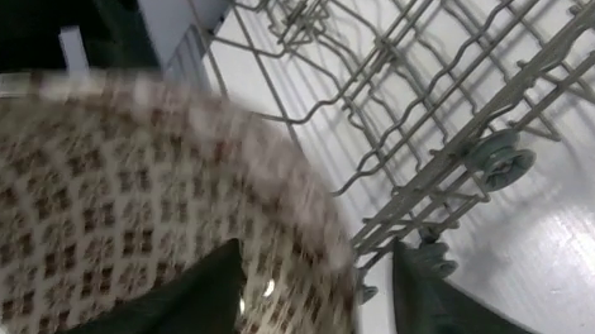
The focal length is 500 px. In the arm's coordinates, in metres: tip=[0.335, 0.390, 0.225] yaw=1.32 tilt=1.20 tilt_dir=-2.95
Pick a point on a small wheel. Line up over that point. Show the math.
Small wheel: pixel (495, 157)
Where the gripper would land: (592, 251)
Gap right in the picture ≈ -0.003 m
Gap up in the picture ≈ 0.043 m
Picture right, in the arm's axes = (cos(yaw), sin(yaw)) = (cos(1.32), sin(1.32)) = (0.248, 0.969)
Picture up, in the arm's axes = (-sin(yaw), cos(yaw)) = (-0.969, 0.248)
Move = gap right · picture right + gap up · picture up = -0.003 · (0.248, 0.969) + 0.043 · (-0.969, 0.248) = (-0.042, 0.008) m
Goal = tip + move = (0.335, 0.390) + (-0.042, 0.008) = (0.293, 0.398) m
Length of the move = √((-0.042)² + 0.008²) = 0.043 m
Lined up to begin with (within 0.02 m)? 0.043 ≥ 0.02, so no
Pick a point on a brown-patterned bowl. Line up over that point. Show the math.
Brown-patterned bowl: pixel (79, 189)
Where the gripper would land: (592, 251)
Gap right in the picture ≈ -0.046 m
Gap up in the picture ≈ 0.018 m
Picture right, in the arm's axes = (cos(yaw), sin(yaw)) = (cos(1.32), sin(1.32)) = (0.248, 0.969)
Picture up, in the arm's axes = (-sin(yaw), cos(yaw)) = (-0.969, 0.248)
Move = gap right · picture right + gap up · picture up = -0.046 · (0.248, 0.969) + 0.018 · (-0.969, 0.248) = (-0.029, -0.040) m
Goal = tip + move = (0.335, 0.390) + (-0.029, -0.040) = (0.306, 0.350) m
Length of the move = √((-0.029)² + (-0.040)²) = 0.049 m
Lined up to begin with (within 0.02 m)? 0.049 ≥ 0.02, so no
